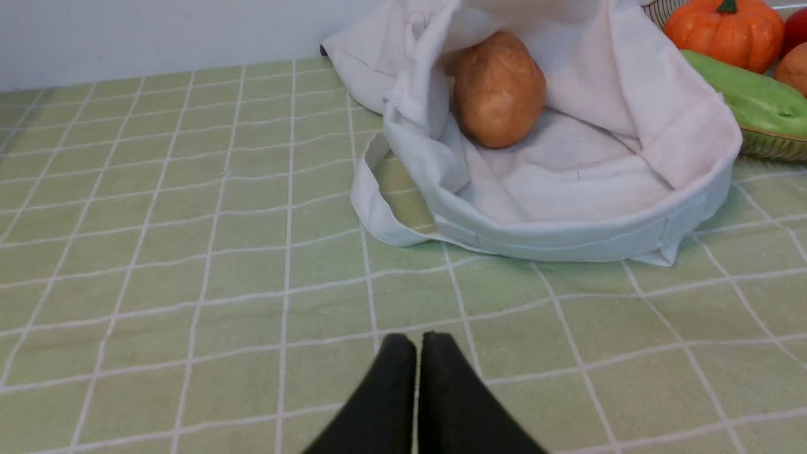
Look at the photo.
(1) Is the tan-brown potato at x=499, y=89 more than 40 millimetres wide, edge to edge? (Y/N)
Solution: Y
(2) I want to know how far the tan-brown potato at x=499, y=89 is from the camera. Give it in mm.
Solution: 374 millimetres
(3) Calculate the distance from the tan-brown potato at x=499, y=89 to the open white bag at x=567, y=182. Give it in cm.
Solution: 7.5 centimetres
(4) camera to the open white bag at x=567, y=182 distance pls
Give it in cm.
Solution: 36.5 centimetres
